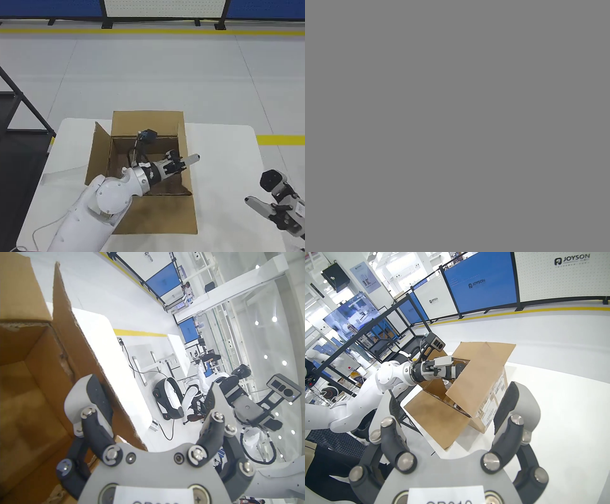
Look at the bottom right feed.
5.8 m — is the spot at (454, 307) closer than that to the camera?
yes
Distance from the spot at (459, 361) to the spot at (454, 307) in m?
2.87 m
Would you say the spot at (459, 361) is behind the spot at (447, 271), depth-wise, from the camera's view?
no
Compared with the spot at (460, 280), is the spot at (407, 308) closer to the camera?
no
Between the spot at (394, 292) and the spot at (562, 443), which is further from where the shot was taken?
the spot at (394, 292)
